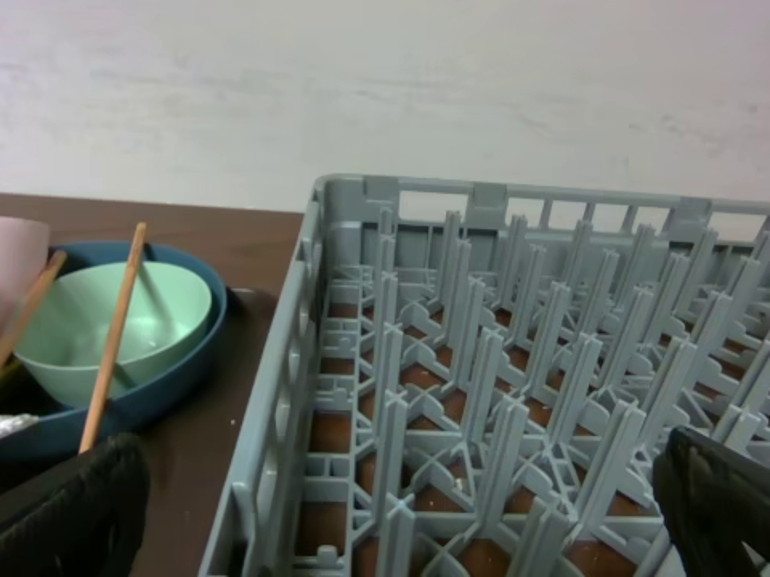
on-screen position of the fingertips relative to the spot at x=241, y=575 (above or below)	above
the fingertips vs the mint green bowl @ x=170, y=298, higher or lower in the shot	lower
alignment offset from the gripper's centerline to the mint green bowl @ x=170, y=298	left: 16.2 centimetres, down: 9.2 centimetres
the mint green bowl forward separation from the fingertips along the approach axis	26.3 centimetres
